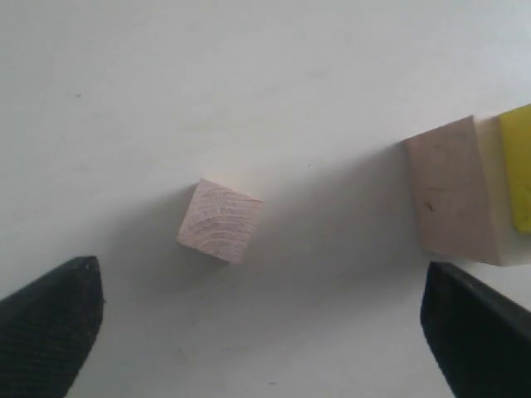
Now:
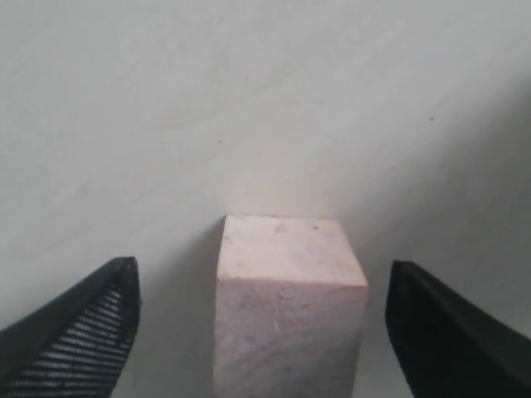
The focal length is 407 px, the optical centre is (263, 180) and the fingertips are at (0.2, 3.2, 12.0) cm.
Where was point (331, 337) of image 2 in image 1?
[241, 223]
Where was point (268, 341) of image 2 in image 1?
[212, 216]
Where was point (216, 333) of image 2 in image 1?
[189, 206]
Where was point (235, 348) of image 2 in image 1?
[196, 216]
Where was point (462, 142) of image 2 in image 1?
[321, 180]
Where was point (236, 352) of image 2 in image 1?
[195, 218]
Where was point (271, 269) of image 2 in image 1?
[223, 185]
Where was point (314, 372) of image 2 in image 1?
[228, 240]
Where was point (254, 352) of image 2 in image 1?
[204, 221]
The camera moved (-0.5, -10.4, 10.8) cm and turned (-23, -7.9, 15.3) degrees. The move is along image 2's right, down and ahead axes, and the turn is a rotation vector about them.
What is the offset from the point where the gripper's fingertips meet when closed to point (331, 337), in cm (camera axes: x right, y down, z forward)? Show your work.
Match in image 1: (241, 223)
Lens distortion: small
With the camera's turn undone = (241, 223) rotated by (23, 7.9, -15.3) degrees = (288, 54)
Shift in y = 54 - 337 = -283 px
Pixels from centre = 54 - 180 = -126 px
Depth = (focal length × move down - pixels from centre × move ahead) / shift = (407 × (-10.4) - (-126) × 10.8) / (-283) = (-4232.8 - (-1360.8)) / (-283) = -2872 / (-283) = 10.1 cm
Right of the camera = (x - centre x) × depth / focal length = (331 - 263) × 10.1 / 407 = 1.7 cm
Down from the camera = (y - centre y) × depth / focal length = (337 - 180) × 10.1 / 407 = 3.9 cm
From the fingertips = (right, down, depth) - fingertips = (1.7, 3.9, 10.1) - (0.2, 3.2, 12.0) = (1.5, 0.7, -1.9) cm
If I closed now, would that point be between the fingertips? yes
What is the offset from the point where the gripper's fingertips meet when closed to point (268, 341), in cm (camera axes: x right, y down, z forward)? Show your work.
Match in image 1: (212, 216)
Lens distortion: small
With the camera's turn undone = (212, 216) rotated by (23, 7.9, -15.3) degrees = (257, 56)
Shift in y = 56 - 341 = -285 px
Pixels from centre = 56 - 180 = -124 px
Depth = (focal length × move down - pixels from centre × move ahead) / shift = (407 × (-10.4) - (-124) × 10.8) / (-285) = (-4232.8 - (-1339.2)) / (-285) = -2893.6 / (-285) = 10.2 cm
Right of the camera = (x - centre x) × depth / focal length = (268 - 263) × 10.2 / 407 = 0.1 cm
Down from the camera = (y - centre y) × depth / focal length = (341 - 180) × 10.2 / 407 = 4.0 cm
From the fingertips = (right, down, depth) - fingertips = (0.1, 4.0, 10.2) - (0.2, 3.2, 12.0) = (-0.1, 0.8, -1.8) cm
If I closed now, would that point be between the fingertips? yes
